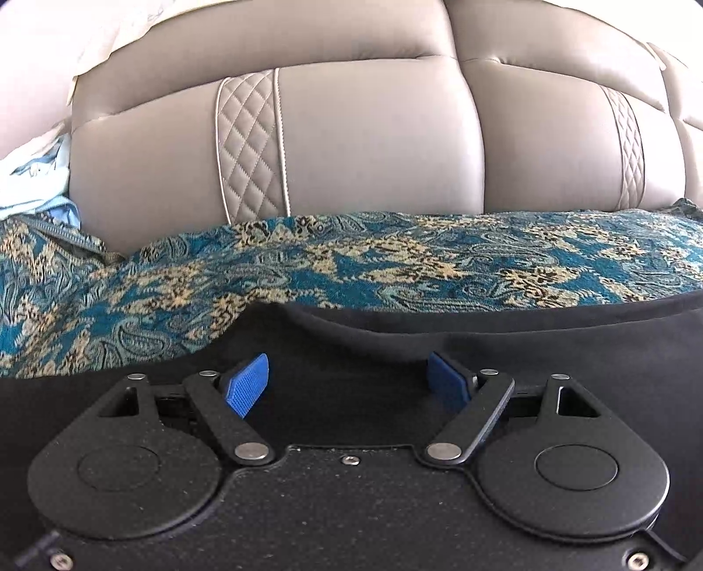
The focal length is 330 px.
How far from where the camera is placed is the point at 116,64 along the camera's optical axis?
1.152 ft

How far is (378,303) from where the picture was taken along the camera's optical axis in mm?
225

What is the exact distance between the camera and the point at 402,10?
385 millimetres

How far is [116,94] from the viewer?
0.38 meters

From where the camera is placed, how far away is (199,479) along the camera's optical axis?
4.8 cm

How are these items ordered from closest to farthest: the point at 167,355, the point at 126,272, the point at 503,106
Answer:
the point at 167,355 → the point at 126,272 → the point at 503,106

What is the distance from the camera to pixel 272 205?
0.41m

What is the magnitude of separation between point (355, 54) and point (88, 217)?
1.599ft

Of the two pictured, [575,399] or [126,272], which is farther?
[126,272]

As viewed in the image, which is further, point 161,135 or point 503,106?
point 503,106

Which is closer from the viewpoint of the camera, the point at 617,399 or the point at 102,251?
the point at 617,399

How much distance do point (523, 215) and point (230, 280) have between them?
0.37 m

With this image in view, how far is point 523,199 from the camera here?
0.45 meters

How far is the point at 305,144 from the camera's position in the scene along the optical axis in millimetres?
389

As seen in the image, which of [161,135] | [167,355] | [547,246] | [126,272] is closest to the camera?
[167,355]

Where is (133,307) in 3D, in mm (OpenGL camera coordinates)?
(-205, -29, -258)

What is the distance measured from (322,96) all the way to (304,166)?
0.331 feet

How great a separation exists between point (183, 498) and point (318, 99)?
0.44 meters

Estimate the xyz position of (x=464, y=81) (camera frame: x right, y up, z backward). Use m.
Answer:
(0.178, 0.305, -0.426)

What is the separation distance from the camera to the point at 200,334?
219 mm

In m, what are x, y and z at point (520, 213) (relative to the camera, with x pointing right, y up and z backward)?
(0.238, 0.088, -0.411)

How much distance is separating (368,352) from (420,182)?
1.074 feet

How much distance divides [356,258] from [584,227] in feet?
0.95
